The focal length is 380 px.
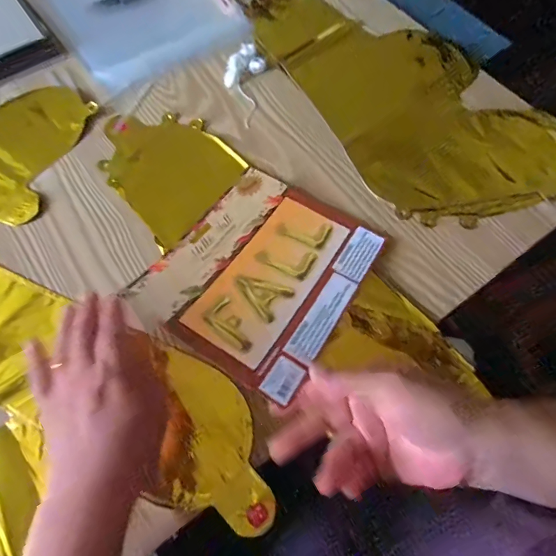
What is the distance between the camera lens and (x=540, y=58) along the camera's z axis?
15.64 inches

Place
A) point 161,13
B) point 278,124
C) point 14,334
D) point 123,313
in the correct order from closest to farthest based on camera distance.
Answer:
point 123,313 < point 14,334 < point 278,124 < point 161,13

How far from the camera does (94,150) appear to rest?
0.412 m

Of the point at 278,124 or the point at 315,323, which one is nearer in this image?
the point at 315,323

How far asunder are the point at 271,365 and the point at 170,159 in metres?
0.254

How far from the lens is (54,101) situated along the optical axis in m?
0.428

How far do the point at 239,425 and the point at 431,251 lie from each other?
23.9 cm

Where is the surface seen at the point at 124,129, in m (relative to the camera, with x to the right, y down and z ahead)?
(-0.175, -0.169, 0.425)

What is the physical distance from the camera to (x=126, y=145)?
1.369 ft

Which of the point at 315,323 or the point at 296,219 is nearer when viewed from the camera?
the point at 315,323

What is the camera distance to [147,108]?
0.437 meters

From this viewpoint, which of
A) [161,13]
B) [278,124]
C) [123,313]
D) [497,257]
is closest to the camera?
[123,313]

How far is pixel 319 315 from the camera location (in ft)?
1.069

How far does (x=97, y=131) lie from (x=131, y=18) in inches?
8.23

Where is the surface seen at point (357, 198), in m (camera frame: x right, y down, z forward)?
(0.081, -0.081, 0.393)

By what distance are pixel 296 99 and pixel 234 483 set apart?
0.401 meters

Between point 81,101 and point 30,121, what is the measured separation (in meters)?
0.060

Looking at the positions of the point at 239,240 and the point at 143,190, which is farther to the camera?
the point at 143,190

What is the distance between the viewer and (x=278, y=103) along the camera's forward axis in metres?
0.447

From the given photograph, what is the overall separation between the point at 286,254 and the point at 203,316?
0.319ft

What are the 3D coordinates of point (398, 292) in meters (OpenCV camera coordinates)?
(0.110, 0.013, 0.357)

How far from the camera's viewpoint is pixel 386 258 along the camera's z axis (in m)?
0.370

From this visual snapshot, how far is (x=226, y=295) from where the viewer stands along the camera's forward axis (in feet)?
1.074
